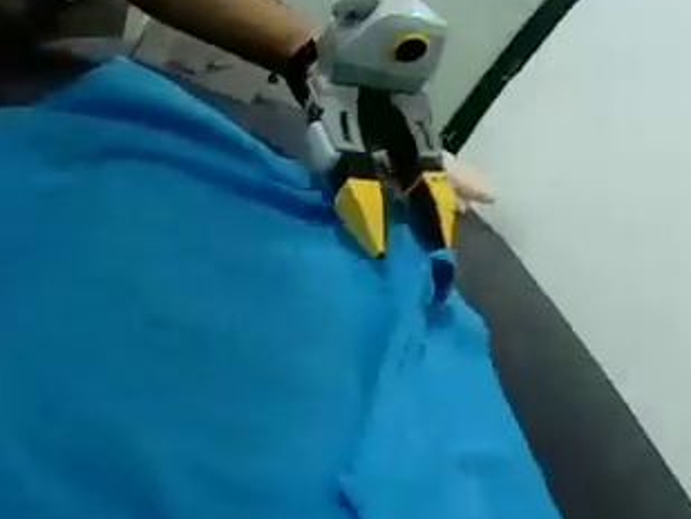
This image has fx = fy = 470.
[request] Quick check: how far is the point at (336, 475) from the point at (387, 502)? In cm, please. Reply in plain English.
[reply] A string stretched from the point at (336, 475) to the point at (387, 502) would measure 1.9 centimeters.
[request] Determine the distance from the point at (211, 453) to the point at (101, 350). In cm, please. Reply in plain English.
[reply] In the real scene, the point at (211, 453) and the point at (101, 350) are separated by 5.1 centimeters, point to point.
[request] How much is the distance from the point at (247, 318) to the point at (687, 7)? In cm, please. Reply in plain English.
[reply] The vector from the point at (247, 318) to the point at (687, 7) has a length of 75.7 centimeters.
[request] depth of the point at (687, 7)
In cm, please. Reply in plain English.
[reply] As far as I can tell, the point at (687, 7) is 51.5 centimeters from the camera.
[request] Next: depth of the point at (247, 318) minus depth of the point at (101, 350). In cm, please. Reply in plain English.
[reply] The front-to-back separation from the point at (101, 350) back to the point at (247, 318) is 5.5 centimeters.
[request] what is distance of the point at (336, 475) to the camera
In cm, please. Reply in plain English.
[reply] Looking through the camera, the point at (336, 475) is about 14.3 centimeters away.
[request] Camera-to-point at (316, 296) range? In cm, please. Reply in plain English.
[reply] In this image, the depth of the point at (316, 296) is roughly 23.4 centimeters.
